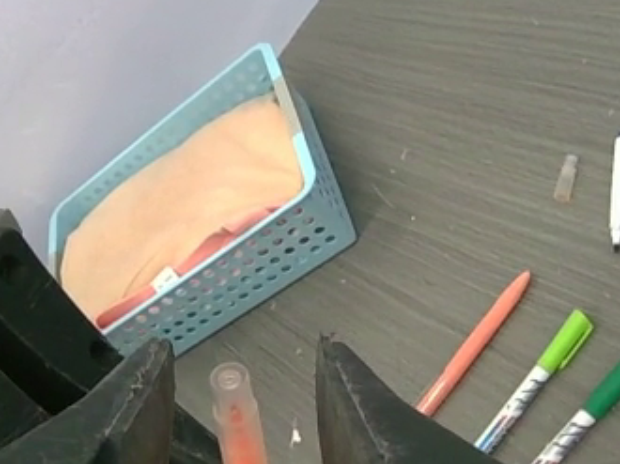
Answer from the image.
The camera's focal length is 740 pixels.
Q1. Lateral avoidance of the light-green-capped pen at [542, 376]: which direction should the gripper move?
A1. left

Q2. Toward which side of the photo does the white pen at [619, 186] have to be moved to sit in line with the gripper?
A2. left

Q3. Is the direct distance between the dark-green-ended pen at [592, 408] and the gripper's fingertips at most 24 inches? Write 1 for yes and 0 for no.
A3. 1

Q4. relative to the light-green-capped pen at [542, 376], is the white pen at [619, 186] down or up in the photo
A4. up

